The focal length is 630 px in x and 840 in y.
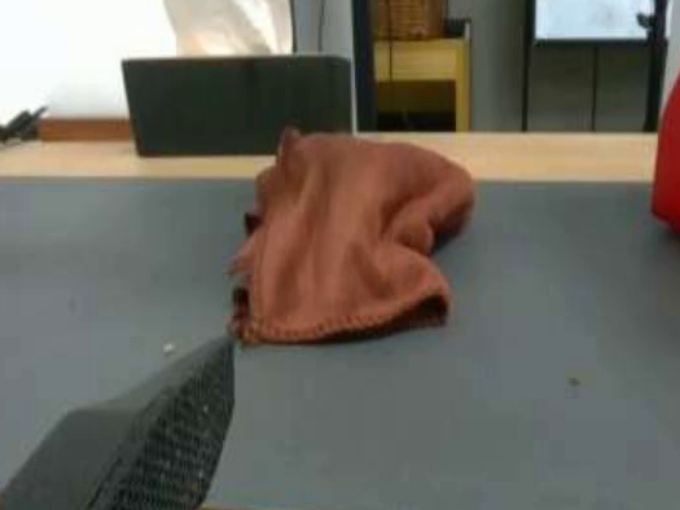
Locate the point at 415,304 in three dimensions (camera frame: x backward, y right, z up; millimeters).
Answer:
(-278, 34, -17)

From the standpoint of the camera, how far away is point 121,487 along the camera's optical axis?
0.281ft

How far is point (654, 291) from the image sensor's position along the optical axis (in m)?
0.295

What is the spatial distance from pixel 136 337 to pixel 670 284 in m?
0.260

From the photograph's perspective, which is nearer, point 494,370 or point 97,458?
point 97,458

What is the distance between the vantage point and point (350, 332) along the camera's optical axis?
28.4cm

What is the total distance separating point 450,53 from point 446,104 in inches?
5.75

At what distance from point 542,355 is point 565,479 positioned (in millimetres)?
75

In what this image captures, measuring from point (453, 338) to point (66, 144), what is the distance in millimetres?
726

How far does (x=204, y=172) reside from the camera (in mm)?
647

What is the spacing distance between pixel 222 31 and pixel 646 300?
0.541 metres

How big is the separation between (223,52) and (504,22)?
6.832ft

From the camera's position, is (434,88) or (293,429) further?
(434,88)

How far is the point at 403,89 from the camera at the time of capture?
2.408 metres

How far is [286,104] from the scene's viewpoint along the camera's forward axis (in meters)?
0.699

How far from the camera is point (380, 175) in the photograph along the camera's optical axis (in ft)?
1.109

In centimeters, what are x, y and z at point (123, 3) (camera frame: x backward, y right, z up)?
(-87.6, -26.8, 23.7)

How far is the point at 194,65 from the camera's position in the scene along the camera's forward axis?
708 mm

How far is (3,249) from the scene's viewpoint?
0.445 meters

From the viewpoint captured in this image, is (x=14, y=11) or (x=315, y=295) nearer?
(x=315, y=295)

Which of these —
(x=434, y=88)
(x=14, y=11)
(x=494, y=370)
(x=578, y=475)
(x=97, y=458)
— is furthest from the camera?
(x=434, y=88)

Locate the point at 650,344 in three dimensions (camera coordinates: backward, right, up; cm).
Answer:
(-24.9, 13.1, -2.8)

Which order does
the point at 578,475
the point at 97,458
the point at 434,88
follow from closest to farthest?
the point at 97,458 < the point at 578,475 < the point at 434,88
